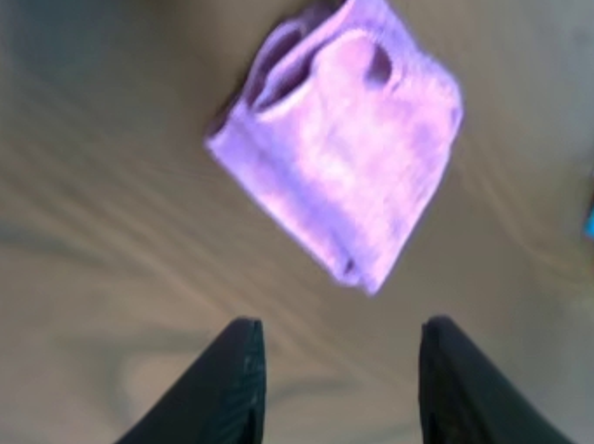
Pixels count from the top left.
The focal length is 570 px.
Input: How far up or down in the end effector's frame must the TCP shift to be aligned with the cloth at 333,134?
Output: 2.0 inches down.
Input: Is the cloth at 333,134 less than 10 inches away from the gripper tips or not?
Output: Yes.
